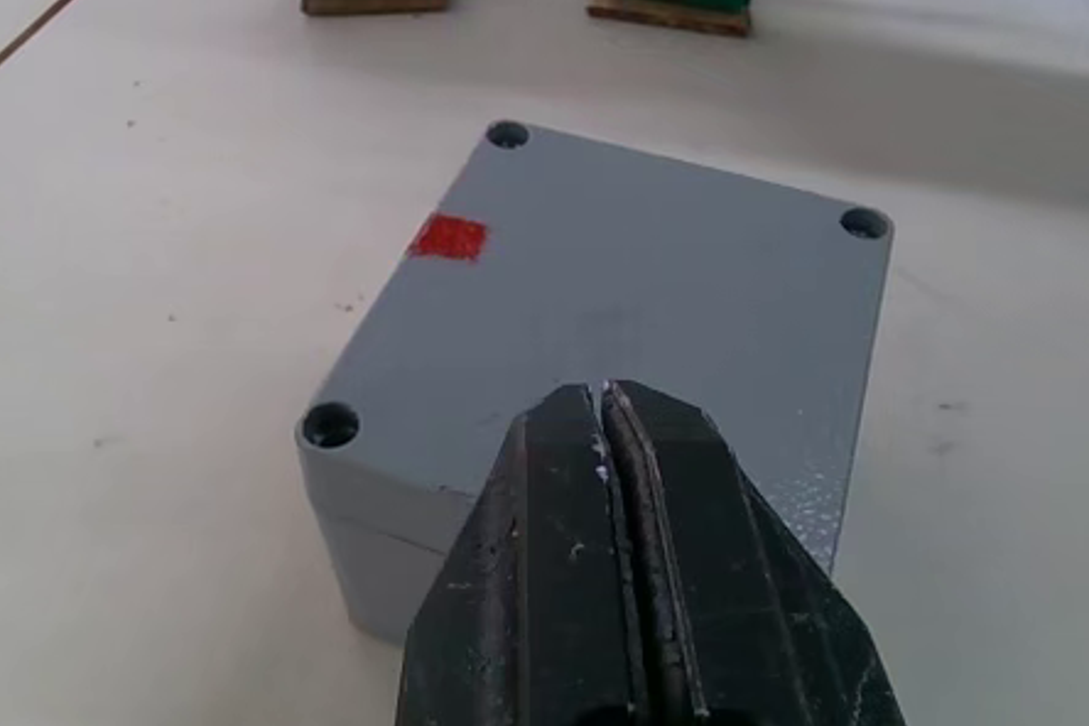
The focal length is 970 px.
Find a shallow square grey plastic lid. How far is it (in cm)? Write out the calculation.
Location: (714, 288)
Edge pixels: (367, 317), (858, 409)
Apparent span = sqrt((858 - 367)^2 + (409 - 317)^2) = 500 px
Actual span ≈ 7.1 cm
Distance from the camera = focal length * actual span / apparent span = 970 * 7.1 / 500 = 13.8 cm
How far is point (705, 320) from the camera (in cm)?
14.4
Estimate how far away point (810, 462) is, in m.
0.125
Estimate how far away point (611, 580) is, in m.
0.065
